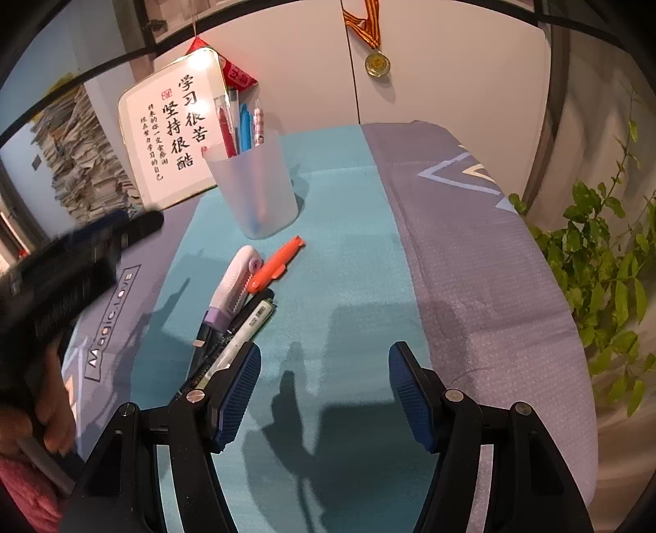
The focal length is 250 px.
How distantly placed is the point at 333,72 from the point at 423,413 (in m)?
0.643

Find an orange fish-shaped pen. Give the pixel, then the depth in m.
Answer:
[275, 265], 0.215 m

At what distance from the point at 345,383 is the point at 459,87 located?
0.665m

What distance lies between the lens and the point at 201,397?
0.072 meters

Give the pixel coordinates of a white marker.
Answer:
[242,336]

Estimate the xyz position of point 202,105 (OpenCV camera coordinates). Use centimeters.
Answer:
(-18.7, -26.3, 28.1)

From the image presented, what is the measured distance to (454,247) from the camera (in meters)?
0.207

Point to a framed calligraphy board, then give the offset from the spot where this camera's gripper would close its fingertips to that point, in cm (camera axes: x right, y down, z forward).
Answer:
(172,127), offset (-23.8, -27.2, 15.6)

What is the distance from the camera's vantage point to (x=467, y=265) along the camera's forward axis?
0.633 ft

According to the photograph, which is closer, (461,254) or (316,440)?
(316,440)

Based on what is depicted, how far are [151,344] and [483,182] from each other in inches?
16.31

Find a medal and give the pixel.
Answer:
(377, 64)

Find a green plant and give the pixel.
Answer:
[607,267]

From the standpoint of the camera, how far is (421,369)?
0.299 feet

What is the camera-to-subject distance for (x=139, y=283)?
248 millimetres

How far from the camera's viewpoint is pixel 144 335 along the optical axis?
7.85 inches

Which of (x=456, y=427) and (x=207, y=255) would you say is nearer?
(x=456, y=427)

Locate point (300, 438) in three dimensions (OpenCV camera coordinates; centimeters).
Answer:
(-1.6, 9.9, 13.5)

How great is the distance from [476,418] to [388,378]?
93mm

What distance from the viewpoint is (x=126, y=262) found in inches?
11.04

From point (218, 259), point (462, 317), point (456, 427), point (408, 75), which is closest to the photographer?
point (456, 427)

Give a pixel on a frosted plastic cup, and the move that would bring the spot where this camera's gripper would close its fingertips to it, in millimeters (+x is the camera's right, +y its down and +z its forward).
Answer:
(256, 189), offset (-62, -117, 79)

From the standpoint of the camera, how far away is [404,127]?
1.275 feet
